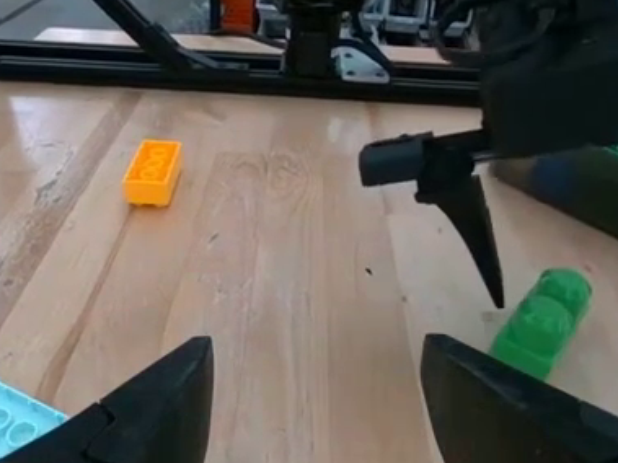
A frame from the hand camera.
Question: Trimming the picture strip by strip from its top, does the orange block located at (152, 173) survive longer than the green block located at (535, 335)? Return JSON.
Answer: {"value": "no"}

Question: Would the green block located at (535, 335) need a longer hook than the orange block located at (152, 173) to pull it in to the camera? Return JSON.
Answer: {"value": "no"}

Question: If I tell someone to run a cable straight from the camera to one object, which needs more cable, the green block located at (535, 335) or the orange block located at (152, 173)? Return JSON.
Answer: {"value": "the orange block"}

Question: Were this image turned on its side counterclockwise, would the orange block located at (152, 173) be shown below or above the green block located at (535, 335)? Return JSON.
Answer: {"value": "below"}

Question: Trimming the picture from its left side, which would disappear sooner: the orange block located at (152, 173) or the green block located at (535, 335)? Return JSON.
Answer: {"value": "the orange block"}

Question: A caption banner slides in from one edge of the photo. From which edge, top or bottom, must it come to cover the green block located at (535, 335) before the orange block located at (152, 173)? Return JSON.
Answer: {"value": "bottom"}

